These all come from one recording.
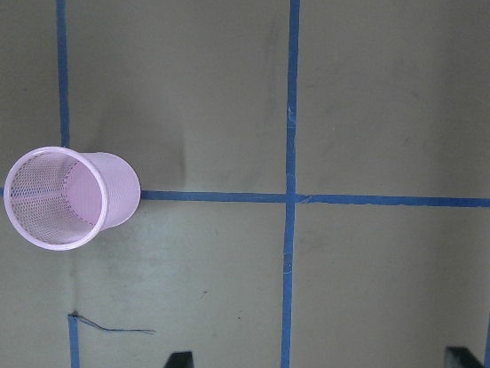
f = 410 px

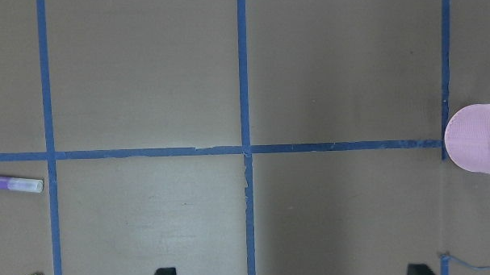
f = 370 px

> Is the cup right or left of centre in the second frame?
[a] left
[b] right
b
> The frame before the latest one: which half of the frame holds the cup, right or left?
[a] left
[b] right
a
